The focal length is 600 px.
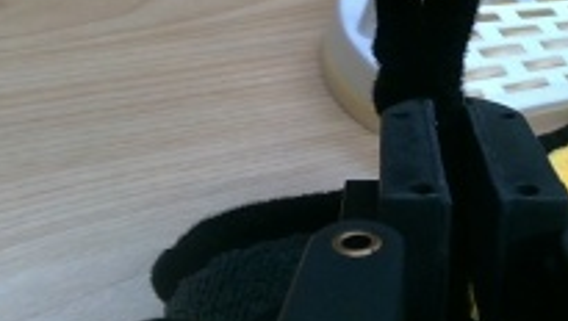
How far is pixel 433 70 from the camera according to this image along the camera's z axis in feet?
0.290

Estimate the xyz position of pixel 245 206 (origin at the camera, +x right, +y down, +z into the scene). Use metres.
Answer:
(-0.009, 0.012, 0.161)

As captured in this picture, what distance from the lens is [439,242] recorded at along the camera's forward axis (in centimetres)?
7.5

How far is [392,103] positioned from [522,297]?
3.9cm

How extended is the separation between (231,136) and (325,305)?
12.8 centimetres

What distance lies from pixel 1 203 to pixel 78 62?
0.050 meters

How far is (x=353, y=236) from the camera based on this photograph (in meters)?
0.071

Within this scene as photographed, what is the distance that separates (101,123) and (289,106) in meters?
0.056

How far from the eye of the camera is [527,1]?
0.237 meters

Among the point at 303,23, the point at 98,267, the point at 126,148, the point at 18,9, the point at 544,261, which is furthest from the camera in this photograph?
the point at 303,23

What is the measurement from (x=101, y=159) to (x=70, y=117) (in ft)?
0.054

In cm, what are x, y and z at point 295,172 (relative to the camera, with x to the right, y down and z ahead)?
(0.4, 0.4, 18.2)

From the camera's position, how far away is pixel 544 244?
7.2 cm

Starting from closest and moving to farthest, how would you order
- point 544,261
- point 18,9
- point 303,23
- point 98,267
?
point 544,261 < point 98,267 < point 18,9 < point 303,23

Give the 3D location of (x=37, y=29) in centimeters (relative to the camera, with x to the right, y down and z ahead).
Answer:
(-7.4, -4.1, 19.6)

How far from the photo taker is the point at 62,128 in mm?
177

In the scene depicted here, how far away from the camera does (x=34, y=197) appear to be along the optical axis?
0.164m

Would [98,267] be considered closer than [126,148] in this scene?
Yes

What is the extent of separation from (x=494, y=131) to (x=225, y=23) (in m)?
0.143

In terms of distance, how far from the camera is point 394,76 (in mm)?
94

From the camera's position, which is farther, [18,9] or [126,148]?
[18,9]

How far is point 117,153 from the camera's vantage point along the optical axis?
0.176 meters

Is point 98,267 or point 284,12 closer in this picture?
point 98,267
